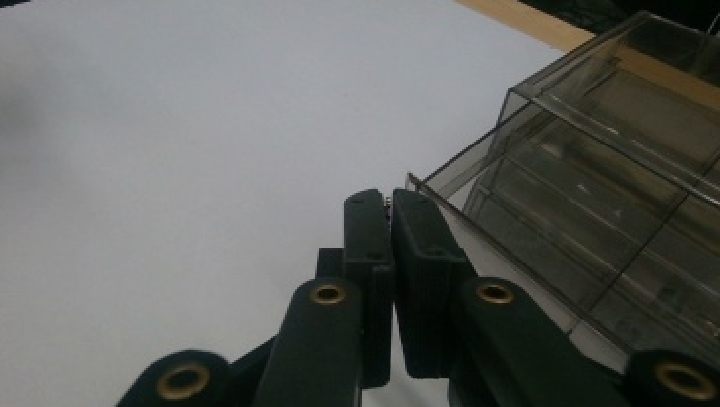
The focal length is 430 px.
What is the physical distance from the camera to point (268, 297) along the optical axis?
237 millimetres

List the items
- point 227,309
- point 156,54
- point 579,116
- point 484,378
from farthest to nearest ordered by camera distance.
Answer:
point 156,54
point 227,309
point 579,116
point 484,378

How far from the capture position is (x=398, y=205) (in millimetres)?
96

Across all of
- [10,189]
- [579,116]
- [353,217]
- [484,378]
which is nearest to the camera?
[484,378]

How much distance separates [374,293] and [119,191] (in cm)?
26.1

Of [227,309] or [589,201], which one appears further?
[227,309]

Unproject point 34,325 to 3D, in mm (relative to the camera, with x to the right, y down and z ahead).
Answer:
(-172, 64, 217)

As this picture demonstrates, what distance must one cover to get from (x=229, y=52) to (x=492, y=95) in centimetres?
24.1

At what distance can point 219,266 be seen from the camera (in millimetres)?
247

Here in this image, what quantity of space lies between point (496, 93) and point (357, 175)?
0.158 meters

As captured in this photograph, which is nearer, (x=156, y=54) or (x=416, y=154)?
(x=416, y=154)

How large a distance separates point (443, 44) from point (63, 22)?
378 millimetres

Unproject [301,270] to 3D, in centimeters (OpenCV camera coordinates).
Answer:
(-3.4, 3.9, 24.9)

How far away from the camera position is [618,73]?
0.890ft

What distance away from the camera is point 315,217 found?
0.274 meters

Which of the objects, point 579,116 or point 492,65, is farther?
point 492,65

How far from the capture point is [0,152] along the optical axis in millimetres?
292

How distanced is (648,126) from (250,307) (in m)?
0.263

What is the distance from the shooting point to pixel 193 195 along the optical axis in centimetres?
27.9

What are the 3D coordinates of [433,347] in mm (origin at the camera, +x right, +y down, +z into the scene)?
(13, 26, 79)

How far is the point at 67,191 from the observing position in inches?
10.80

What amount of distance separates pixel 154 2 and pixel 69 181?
25.9 cm

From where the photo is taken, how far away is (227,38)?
40.4cm
